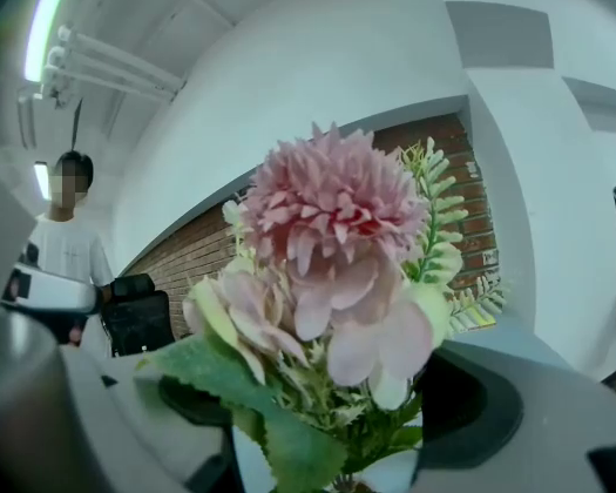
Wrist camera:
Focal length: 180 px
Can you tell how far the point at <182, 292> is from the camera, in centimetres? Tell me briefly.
The distance from the camera to the point at <182, 292> is 131.3 centimetres.
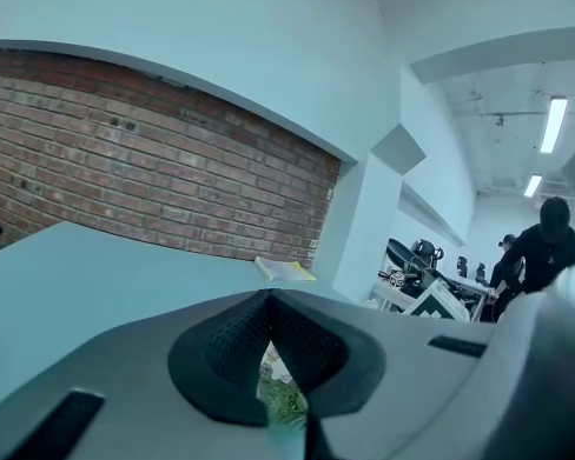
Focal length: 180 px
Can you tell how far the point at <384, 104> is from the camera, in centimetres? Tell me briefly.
The distance from the camera to the point at <384, 104> is 76.8 centimetres.
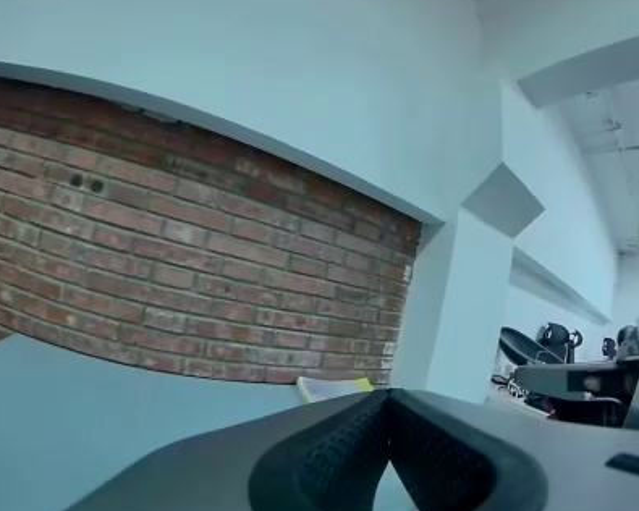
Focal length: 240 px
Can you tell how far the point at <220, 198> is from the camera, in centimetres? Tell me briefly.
The distance from the camera to the point at <220, 198> is 69.5 centimetres.
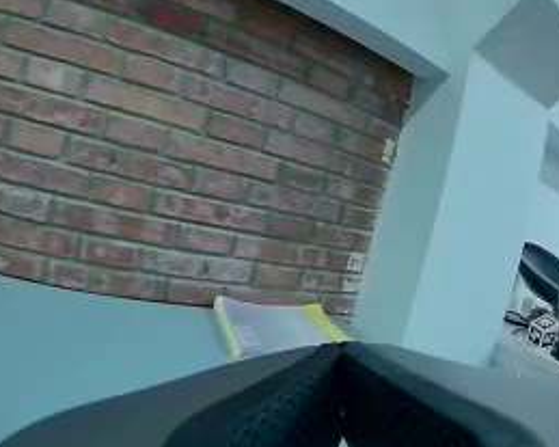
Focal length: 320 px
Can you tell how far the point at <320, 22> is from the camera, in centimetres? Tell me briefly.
The distance from the camera to the point at <320, 22> is 65.7 centimetres.
